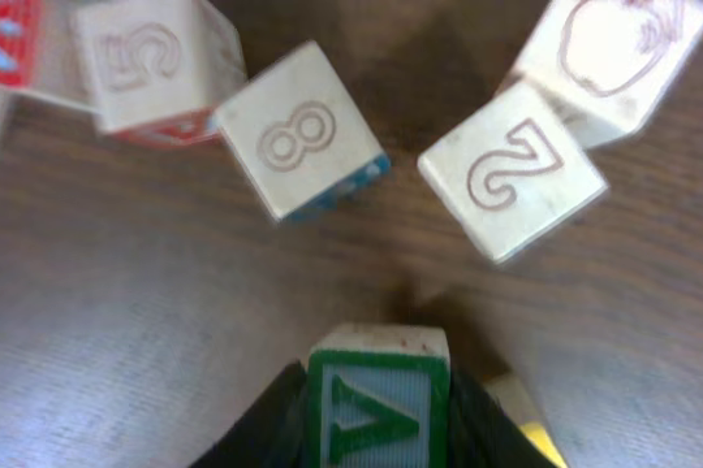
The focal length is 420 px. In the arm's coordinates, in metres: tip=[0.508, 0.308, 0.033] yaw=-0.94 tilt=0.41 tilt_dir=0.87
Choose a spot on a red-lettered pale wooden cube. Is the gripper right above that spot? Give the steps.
Red-lettered pale wooden cube: at (160, 47)
Where the gripper would land: (374, 387)
Error right in the image ≈ -0.049 m
Error up in the image ≈ 0.078 m
Image right, in the arm's axes = (cos(yaw), sin(yaw)) = (cos(-0.94), sin(-0.94)) = (0.590, -0.808)
Image up, in the arm's axes = (-sin(yaw), cos(yaw)) = (0.808, 0.590)
Move = error right × image right + error up × image up = -0.049 × (0.590, -0.808) + 0.078 × (0.808, 0.590) = (0.034, 0.086) m
New position = tip + move = (0.508, 0.308) + (0.034, 0.086) = (0.542, 0.394) m
Distance to move = √(0.034² + 0.086²) = 0.092 m
Lined up (within 0.02 m)? 0.092 ≥ 0.02, so no
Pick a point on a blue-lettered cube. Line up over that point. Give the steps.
Blue-lettered cube: at (305, 144)
Where the gripper would land: (374, 387)
Error right in the image ≈ -0.015 m
Error up in the image ≈ 0.054 m
Image right, in the arm's axes = (cos(yaw), sin(yaw)) = (cos(-0.94), sin(-0.94)) = (0.590, -0.808)
Image up, in the arm's axes = (-sin(yaw), cos(yaw)) = (0.808, 0.590)
Move = error right × image right + error up × image up = -0.015 × (0.590, -0.808) + 0.054 × (0.808, 0.590) = (0.035, 0.044) m
New position = tip + move = (0.508, 0.308) + (0.035, 0.044) = (0.543, 0.352) m
Distance to move = √(0.035² + 0.044²) = 0.056 m
Lined up already (within 0.02 m)? 0.056 ≥ 0.02, so no
